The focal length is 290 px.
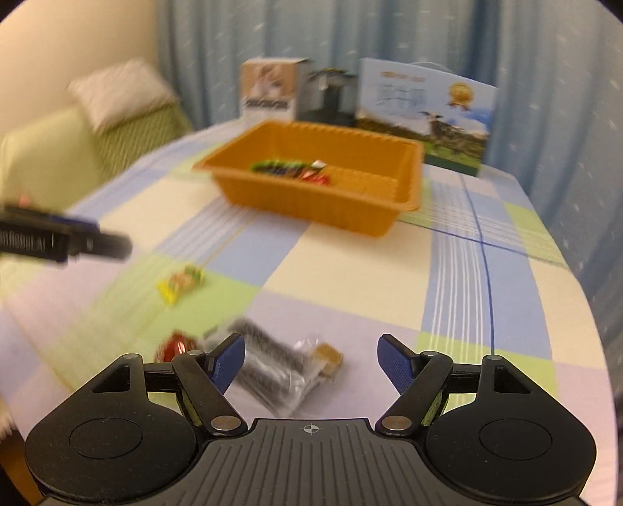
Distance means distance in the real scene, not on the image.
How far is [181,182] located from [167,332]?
30.5cm

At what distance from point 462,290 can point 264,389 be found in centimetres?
21.7

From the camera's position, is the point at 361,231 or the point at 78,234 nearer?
the point at 78,234

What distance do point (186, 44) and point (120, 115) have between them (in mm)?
531

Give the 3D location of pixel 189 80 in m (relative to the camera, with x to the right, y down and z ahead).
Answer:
(-0.617, -0.966, 1.172)

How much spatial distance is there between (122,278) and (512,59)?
0.869 m

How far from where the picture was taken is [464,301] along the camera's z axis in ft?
0.854

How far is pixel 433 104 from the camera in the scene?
0.468 metres

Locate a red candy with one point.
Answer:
(177, 345)

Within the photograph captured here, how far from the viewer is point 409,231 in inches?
13.77

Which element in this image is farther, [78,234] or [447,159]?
[447,159]

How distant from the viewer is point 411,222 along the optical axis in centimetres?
36.5

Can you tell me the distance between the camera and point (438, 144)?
51.4cm

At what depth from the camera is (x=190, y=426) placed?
0.176ft

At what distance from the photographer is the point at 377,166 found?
43.8 cm

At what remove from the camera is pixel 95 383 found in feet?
0.204

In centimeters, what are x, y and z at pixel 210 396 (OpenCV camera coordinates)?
(-2.6, 3.3, 6.7)

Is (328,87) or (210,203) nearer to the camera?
(210,203)
